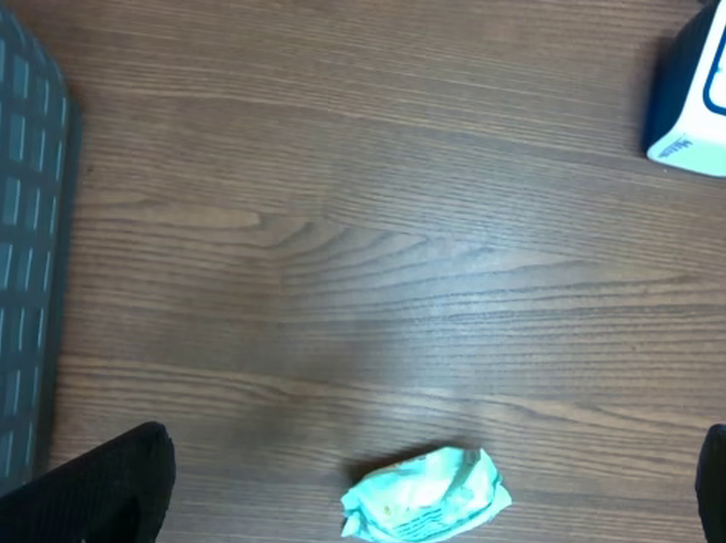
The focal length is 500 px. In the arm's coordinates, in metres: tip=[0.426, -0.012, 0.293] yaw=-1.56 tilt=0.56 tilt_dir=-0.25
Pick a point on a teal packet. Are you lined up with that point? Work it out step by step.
Teal packet: pixel (423, 499)
Going straight down, the gripper lands at: (365, 351)
Gap right in the image: about 0.041 m
Gap up in the image: about -0.101 m
Image right, in the arm's axes = (cos(yaw), sin(yaw)) = (cos(-1.56), sin(-1.56)) = (0.011, -1.000)
Image up, in the arm's axes = (-sin(yaw), cos(yaw)) = (1.000, 0.011)
Move = gap right * image right + gap up * image up = 0.041 * (0.011, -1.000) + (-0.101) * (1.000, 0.011) = (-0.101, -0.042) m
New position = tip + move = (0.426, -0.012) + (-0.101, -0.042) = (0.325, -0.054) m
Length of the move = sqrt((-0.101)^2 + (-0.042)^2) = 0.109 m
Lined up (within 0.02 m)? 0.109 >= 0.02, so no
